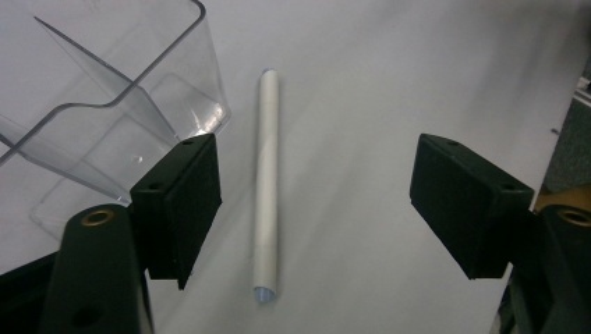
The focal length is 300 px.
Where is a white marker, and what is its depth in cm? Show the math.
Pixel: (265, 215)
Endpoints: (265, 301), (267, 70)
Size in the image = sqrt((267 - 265)^2 + (301 - 70)^2) = 231 px
Physical size: about 15.0 cm
Distance from the camera = focal length * physical size / size in the image = 300 * 15.0 / 231 = 19.5 cm
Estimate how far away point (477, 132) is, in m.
0.214
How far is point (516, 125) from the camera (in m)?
0.217
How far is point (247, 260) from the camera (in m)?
0.180
